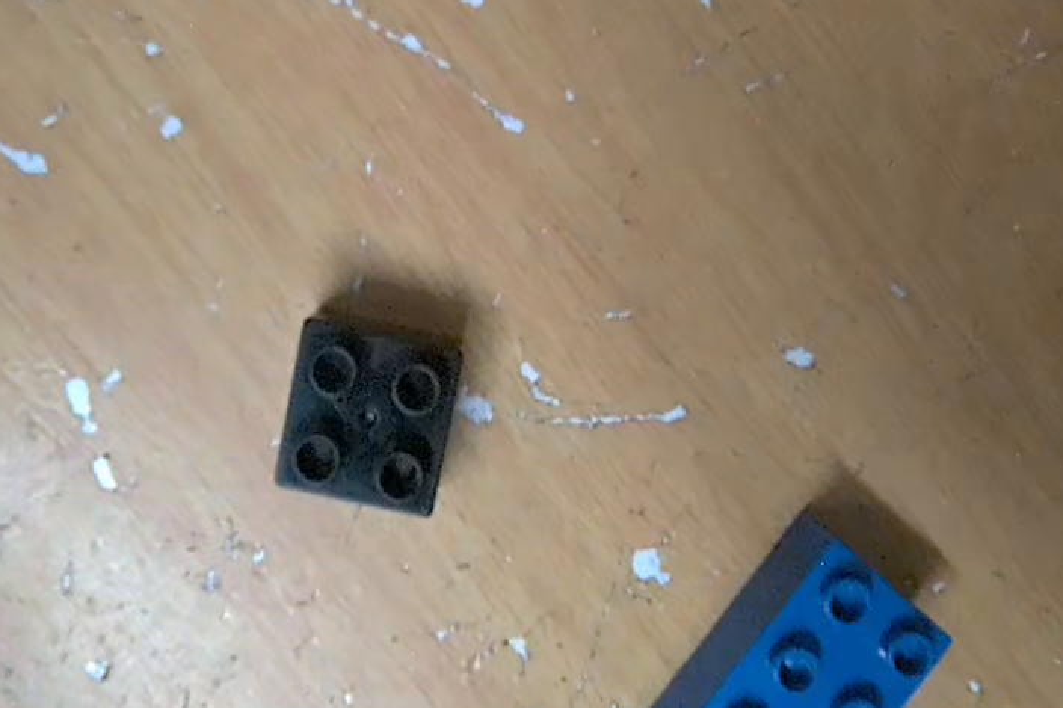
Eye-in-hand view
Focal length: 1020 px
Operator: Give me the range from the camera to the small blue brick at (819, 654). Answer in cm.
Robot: 19.8 cm
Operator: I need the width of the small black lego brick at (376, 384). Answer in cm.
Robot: 3.1 cm
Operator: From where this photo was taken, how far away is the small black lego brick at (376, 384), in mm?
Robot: 195 mm
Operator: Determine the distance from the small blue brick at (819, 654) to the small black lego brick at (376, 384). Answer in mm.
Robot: 99 mm
